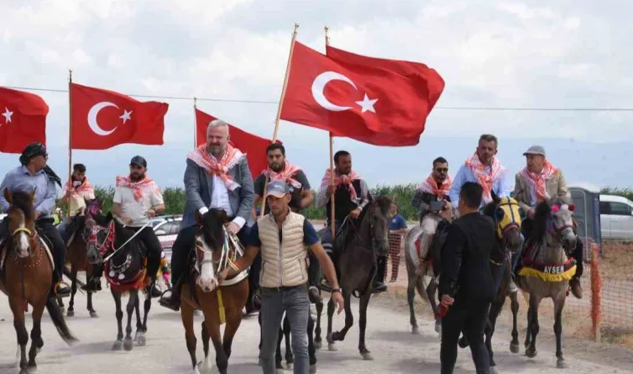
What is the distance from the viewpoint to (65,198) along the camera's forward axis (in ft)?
71.0

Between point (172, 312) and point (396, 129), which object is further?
point (172, 312)

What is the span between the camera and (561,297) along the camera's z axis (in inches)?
506

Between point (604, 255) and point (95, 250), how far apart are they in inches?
841

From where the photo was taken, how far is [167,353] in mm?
13110

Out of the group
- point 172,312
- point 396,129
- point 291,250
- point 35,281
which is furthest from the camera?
point 172,312

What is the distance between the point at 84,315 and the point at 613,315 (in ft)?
33.2

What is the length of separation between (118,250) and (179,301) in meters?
4.12

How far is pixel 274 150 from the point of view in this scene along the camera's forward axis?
11.6 m

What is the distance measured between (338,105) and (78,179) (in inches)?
320

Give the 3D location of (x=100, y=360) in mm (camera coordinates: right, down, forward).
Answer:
(-2839, 2274, 12628)

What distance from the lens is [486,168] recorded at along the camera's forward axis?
509 inches

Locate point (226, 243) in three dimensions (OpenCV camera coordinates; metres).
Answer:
(-0.87, 0.54, 9.37)

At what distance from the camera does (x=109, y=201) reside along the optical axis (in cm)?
5135

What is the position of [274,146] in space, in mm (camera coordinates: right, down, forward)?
(-508, -482, 11629)

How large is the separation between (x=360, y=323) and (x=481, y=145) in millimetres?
2826

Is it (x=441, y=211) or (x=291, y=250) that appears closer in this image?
(x=291, y=250)

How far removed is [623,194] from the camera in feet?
186

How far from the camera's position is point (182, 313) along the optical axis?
10.1 meters

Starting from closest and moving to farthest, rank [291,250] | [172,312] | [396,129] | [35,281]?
[291,250] → [35,281] → [396,129] → [172,312]

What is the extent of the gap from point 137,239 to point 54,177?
1.91 metres

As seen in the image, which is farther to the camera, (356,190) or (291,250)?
(356,190)

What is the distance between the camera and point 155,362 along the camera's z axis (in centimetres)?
1236
